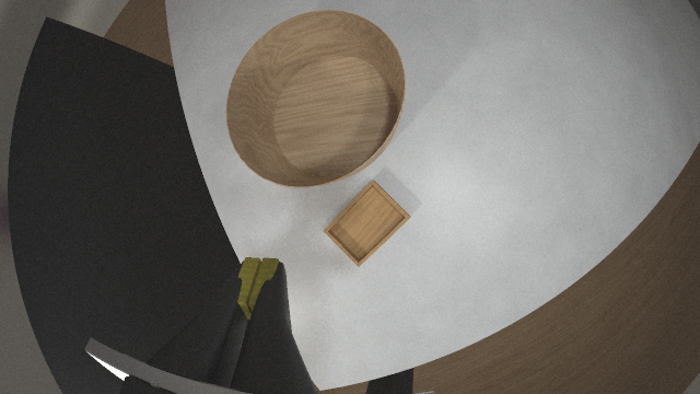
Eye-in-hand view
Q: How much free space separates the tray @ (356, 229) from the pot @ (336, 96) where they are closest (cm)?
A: 1.5 cm
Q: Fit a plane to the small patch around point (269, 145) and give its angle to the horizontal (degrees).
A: 81 deg
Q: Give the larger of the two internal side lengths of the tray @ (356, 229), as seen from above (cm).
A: 7.4 cm
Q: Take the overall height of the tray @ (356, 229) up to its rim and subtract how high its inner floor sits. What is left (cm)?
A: 1.1 cm
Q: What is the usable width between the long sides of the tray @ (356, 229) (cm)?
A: 5.0 cm
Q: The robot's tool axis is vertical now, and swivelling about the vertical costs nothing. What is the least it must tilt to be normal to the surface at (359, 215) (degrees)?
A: 0 deg
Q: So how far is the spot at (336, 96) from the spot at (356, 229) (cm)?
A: 16.0 cm
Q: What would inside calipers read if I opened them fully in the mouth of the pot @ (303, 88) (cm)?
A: 17.9 cm
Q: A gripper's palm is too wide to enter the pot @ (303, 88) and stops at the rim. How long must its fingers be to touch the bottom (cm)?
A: 8.3 cm
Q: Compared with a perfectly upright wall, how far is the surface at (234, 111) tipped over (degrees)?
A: 5 deg
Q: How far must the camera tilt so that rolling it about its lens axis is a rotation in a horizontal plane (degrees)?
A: 14 deg
